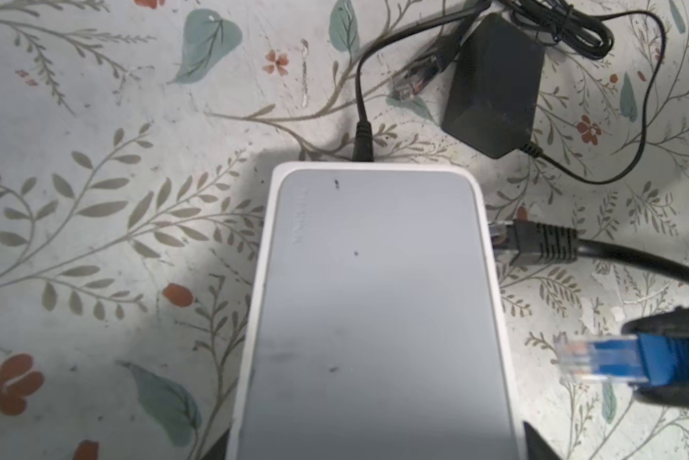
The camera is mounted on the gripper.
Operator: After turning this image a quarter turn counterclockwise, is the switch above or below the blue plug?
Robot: below
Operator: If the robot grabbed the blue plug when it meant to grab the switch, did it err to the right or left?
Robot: right
